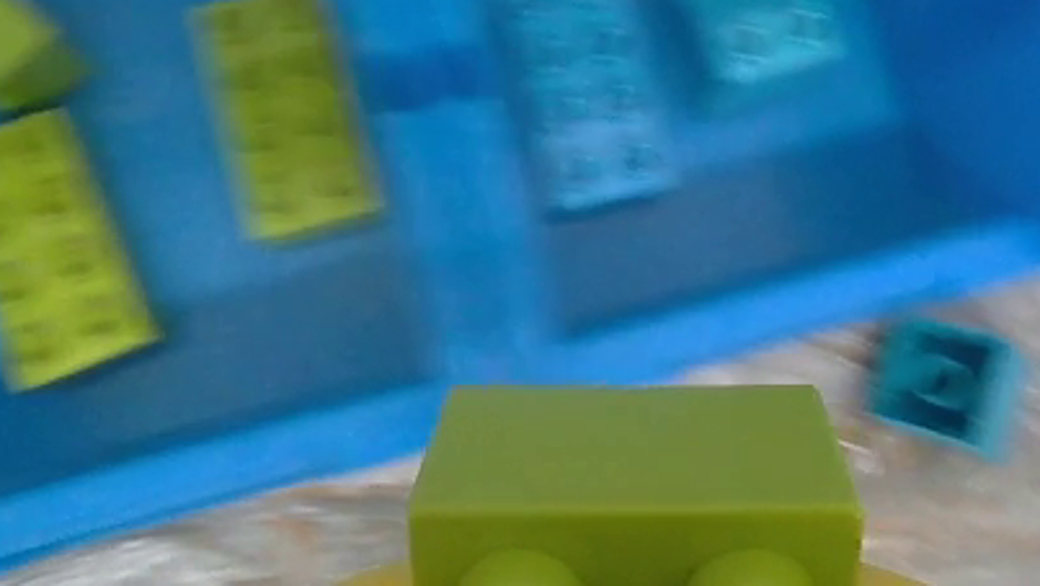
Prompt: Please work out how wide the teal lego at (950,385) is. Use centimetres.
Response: Approx. 4.2 centimeters

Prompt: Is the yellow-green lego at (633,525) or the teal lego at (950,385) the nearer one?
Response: The yellow-green lego

